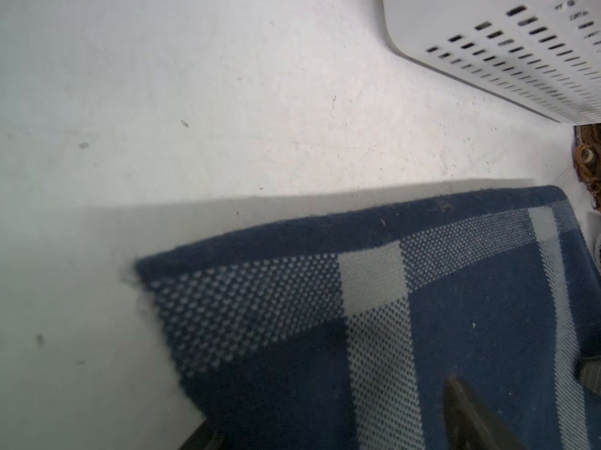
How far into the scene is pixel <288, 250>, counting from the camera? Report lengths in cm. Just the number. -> 9.5
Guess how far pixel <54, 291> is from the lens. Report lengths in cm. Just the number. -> 7.8
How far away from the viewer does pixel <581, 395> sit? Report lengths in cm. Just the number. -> 17.1
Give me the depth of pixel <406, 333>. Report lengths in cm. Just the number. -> 11.1
